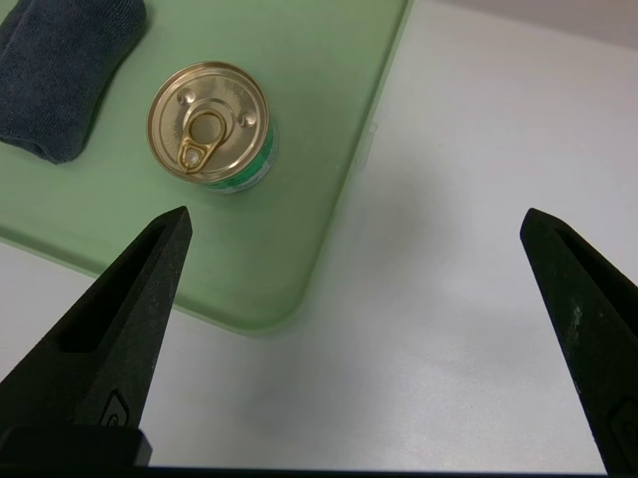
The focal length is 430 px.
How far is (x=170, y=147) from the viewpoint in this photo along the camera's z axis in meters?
0.225

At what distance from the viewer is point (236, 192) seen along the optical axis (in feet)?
0.837

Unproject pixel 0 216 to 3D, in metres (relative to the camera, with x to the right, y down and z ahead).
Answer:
(-0.201, -0.014, 0.269)

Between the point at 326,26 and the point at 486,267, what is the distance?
0.171m

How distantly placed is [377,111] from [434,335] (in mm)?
133

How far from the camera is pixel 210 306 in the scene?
9.79 inches

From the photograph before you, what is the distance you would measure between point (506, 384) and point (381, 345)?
6.9cm

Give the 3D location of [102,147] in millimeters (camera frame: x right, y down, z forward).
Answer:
(-135, -57, 267)

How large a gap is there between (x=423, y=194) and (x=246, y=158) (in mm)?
101

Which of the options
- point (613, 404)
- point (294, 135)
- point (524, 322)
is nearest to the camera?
point (613, 404)

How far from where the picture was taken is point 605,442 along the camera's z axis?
0.077 metres

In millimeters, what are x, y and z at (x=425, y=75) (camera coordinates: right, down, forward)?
(63, -97, 255)

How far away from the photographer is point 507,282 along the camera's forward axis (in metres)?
0.236

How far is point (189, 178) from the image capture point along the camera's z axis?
0.221 m

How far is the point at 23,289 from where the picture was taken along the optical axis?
0.862 feet

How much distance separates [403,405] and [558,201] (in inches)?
5.57

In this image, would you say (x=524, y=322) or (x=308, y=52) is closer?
(x=524, y=322)

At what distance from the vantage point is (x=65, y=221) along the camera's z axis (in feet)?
0.866

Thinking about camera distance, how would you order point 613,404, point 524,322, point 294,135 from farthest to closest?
point 294,135 → point 524,322 → point 613,404

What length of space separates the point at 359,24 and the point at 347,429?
0.236 m

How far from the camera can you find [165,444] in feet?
0.796

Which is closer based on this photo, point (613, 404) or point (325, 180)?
point (613, 404)
